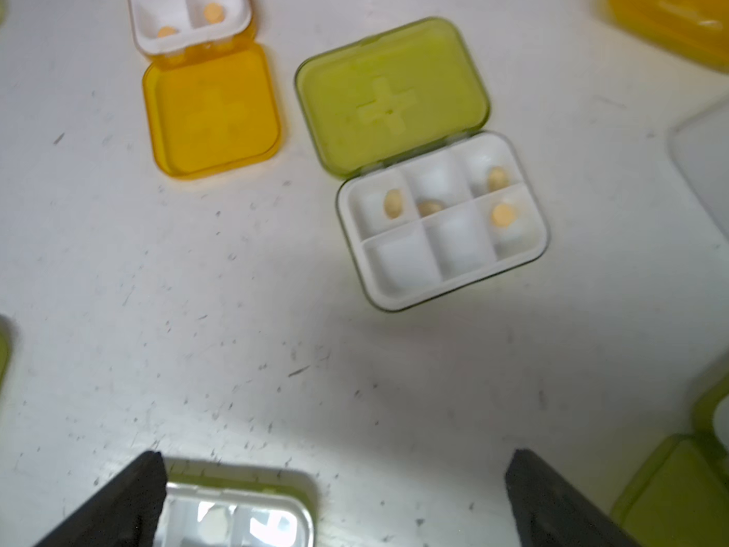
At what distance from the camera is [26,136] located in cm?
18.8

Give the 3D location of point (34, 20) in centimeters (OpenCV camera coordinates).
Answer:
(-20.9, -14.9, 20.1)

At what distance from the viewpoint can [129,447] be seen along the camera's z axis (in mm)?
165

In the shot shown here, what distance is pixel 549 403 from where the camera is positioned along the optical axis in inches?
7.16

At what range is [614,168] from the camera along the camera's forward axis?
0.206 m

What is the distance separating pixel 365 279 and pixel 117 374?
135mm

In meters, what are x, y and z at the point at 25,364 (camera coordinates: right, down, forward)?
(-0.177, 0.044, 0.168)

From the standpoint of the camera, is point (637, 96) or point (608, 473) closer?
point (608, 473)

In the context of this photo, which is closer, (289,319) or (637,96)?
(289,319)

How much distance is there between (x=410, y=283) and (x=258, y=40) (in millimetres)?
165

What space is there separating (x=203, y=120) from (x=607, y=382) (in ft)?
0.827

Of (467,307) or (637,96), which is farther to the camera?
(637,96)

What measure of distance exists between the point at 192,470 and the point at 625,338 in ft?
0.739

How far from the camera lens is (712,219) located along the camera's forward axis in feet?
0.669

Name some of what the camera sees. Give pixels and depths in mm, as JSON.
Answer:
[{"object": "lime-lidded pillbox", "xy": [419, 161], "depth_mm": 194}]

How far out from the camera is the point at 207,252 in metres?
0.184

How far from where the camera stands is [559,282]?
19.3 cm

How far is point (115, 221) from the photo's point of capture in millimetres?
183
